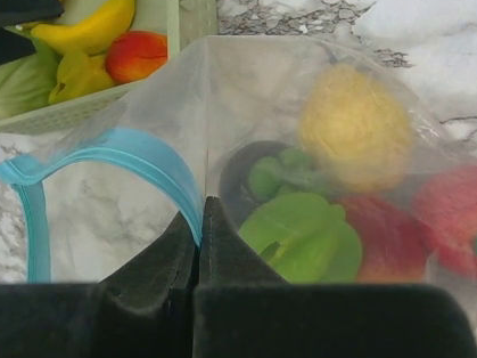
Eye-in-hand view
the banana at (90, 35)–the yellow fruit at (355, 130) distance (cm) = 28.1
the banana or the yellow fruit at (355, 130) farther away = banana
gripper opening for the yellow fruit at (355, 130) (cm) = 9.0
